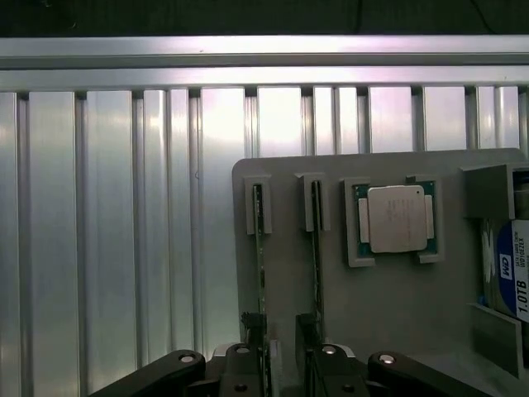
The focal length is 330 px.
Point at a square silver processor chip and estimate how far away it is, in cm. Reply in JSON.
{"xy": [396, 219], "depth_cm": 21.0}
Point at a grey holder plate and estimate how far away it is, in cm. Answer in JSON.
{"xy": [331, 307], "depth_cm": 22.0}
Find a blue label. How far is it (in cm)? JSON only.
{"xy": [511, 279], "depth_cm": 19.5}
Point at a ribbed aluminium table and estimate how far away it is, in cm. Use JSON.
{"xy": [108, 249], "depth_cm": 22.4}
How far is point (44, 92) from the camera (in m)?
0.225
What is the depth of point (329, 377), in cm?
8.6
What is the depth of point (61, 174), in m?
0.224
